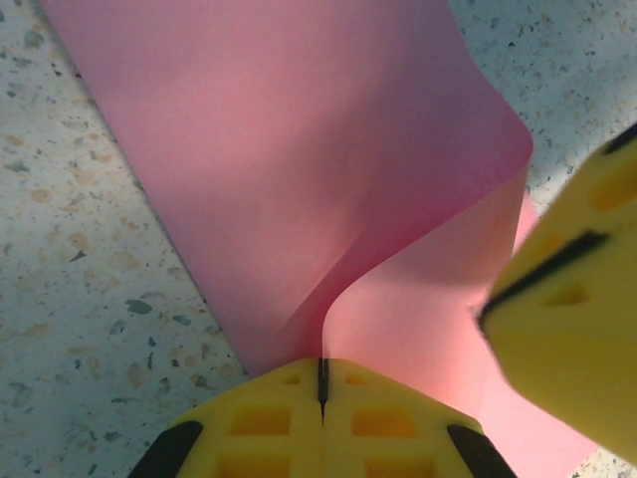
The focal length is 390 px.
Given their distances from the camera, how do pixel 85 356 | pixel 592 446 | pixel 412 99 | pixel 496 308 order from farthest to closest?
pixel 592 446, pixel 412 99, pixel 85 356, pixel 496 308

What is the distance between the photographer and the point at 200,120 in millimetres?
87

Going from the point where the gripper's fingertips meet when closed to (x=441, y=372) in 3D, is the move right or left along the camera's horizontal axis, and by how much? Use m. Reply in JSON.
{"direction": "right", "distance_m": 0.032}

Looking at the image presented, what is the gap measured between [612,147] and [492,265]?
50mm

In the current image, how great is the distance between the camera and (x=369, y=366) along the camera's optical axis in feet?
0.321

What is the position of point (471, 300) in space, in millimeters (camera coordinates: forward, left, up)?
(108, -43, -17)

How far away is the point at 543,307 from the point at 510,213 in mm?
68

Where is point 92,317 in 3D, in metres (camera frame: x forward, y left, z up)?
(0.081, 0.047, -0.016)

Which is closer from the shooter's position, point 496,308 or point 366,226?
point 496,308

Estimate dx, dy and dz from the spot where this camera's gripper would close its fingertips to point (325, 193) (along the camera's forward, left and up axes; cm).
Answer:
(0.2, -0.1, 4.5)

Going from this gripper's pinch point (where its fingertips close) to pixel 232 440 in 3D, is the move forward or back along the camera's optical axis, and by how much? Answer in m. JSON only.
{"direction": "back", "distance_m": 0.035}

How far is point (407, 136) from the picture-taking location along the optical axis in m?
0.103

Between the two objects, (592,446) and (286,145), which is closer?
(286,145)

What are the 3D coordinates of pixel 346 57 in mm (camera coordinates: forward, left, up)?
(97, -7, 46)

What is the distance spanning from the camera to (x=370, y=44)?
99mm

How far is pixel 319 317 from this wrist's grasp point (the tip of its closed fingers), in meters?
0.015

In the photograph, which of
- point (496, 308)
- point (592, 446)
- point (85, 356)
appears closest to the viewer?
point (496, 308)

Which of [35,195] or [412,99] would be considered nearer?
[35,195]

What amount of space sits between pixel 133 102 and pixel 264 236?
4.0cm

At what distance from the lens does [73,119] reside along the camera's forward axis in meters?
0.079

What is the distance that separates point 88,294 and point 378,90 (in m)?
0.083

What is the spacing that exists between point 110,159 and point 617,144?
0.320 feet

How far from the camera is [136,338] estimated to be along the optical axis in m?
0.083

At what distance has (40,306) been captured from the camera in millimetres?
78

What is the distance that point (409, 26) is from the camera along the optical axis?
0.103 meters

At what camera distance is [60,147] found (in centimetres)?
7.9

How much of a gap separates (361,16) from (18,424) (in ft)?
0.393
